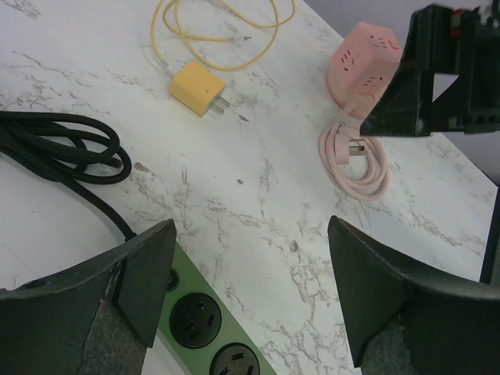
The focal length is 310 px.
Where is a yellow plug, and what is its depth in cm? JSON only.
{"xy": [198, 89], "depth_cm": 30.4}
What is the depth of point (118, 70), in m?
0.307
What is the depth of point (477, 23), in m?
0.227
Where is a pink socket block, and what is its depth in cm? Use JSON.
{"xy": [365, 62], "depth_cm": 35.7}
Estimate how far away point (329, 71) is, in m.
0.431
